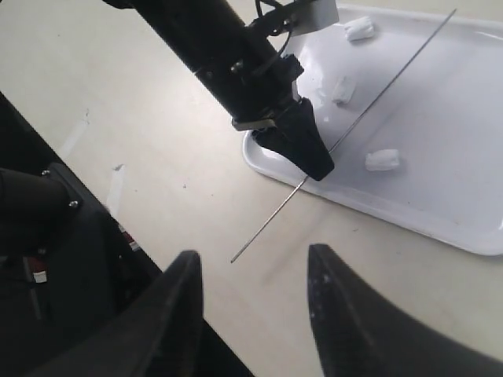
Q1. How far does the hand have to reach forward to get level with the tray located at 449,156? [centimetres] Reply in plain English.
A1. It's 22.0 cm.

Q2. How much do the fingers need to go left or right to get in line with the tray located at 449,156? [centimetres] Reply in plain English.
A2. 17.4 cm right, more or less.

